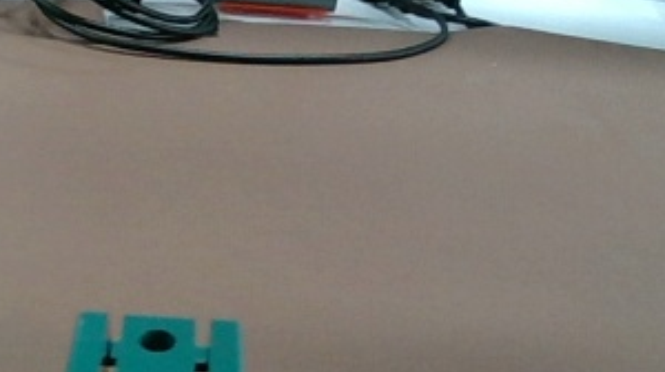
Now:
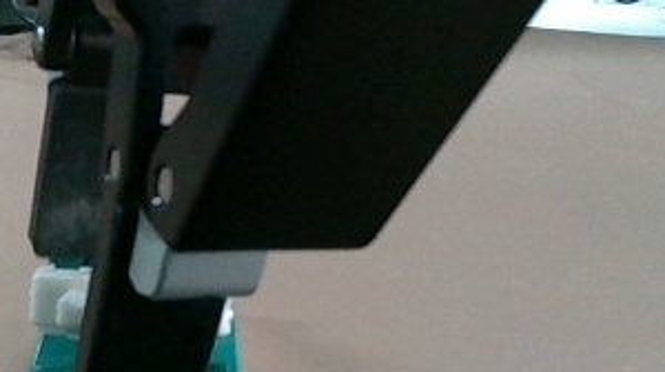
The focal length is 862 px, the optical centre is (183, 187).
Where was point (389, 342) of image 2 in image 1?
out of view
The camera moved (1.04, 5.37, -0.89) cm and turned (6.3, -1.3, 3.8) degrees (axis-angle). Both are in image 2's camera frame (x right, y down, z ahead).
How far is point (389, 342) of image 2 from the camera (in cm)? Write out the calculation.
Same point in image 1: out of view, so can't triangulate
Depth by eye ≈ 23.8 cm
